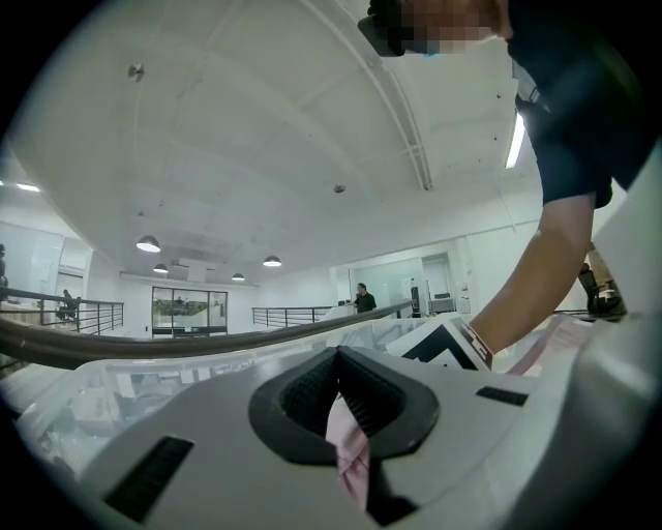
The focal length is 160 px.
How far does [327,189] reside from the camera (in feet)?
11.106

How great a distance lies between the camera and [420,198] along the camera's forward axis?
3133 mm

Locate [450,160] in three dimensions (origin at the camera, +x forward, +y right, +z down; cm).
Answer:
(226.4, 231.2, -204.6)

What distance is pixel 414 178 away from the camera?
3.012 metres

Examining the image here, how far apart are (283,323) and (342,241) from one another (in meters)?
3.919

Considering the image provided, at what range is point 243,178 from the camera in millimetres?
2732

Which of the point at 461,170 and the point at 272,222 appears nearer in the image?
the point at 461,170

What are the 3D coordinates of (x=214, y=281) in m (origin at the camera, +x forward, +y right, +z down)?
(5.795, -5.038, 0.660)

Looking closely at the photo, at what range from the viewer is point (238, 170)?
8.213 feet

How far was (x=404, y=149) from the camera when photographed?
7.100 ft

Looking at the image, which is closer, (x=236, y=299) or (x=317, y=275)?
(x=317, y=275)

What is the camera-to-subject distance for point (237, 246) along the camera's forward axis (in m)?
5.359

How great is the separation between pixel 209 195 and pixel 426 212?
196.55 inches

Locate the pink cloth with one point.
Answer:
(351, 457)

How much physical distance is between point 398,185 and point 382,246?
4.985 feet

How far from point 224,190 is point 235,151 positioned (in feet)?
3.835

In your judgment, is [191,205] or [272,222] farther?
[272,222]

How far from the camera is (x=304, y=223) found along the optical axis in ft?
15.385
